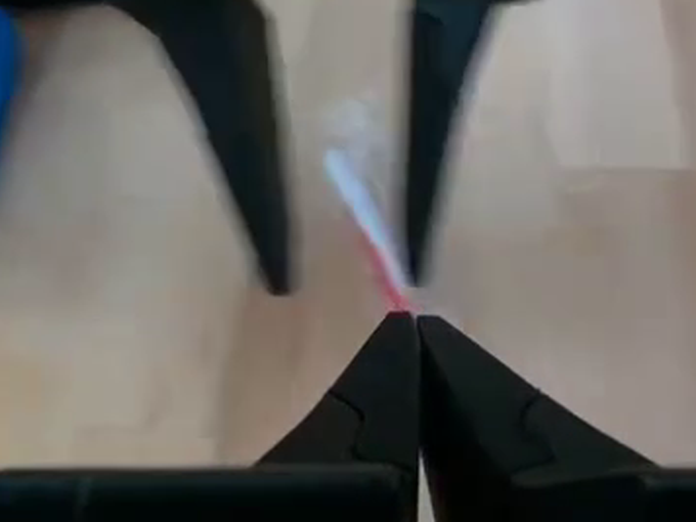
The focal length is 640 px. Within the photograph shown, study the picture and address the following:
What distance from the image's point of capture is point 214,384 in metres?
0.18

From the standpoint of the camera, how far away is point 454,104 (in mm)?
116

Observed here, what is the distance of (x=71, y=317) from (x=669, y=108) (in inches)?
8.07

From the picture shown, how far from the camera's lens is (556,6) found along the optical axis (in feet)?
0.78

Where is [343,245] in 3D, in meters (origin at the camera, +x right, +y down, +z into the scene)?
(-0.001, -0.005, 0.198)

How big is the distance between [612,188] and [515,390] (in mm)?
138

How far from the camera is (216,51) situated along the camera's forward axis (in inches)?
4.72

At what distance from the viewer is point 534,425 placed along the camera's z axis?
67 mm

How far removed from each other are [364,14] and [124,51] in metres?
0.10

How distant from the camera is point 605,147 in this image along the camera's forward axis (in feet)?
0.66

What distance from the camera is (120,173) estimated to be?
22.9cm

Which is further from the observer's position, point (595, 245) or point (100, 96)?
point (100, 96)

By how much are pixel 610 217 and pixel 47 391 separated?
6.89 inches

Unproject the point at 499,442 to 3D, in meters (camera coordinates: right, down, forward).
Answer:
(0.015, 0.018, 0.064)

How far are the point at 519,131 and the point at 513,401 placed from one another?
154 millimetres

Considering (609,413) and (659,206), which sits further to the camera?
(659,206)

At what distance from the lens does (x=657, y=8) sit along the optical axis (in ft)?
0.75

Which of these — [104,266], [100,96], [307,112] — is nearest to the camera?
[104,266]

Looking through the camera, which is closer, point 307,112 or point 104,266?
point 104,266

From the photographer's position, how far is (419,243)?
12.3cm

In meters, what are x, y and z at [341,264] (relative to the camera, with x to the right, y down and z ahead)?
(-0.002, 0.001, 0.195)

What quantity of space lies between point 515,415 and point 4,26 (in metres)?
0.27

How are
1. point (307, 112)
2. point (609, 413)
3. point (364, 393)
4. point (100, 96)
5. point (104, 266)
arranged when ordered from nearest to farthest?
point (364, 393) < point (609, 413) < point (104, 266) < point (307, 112) < point (100, 96)
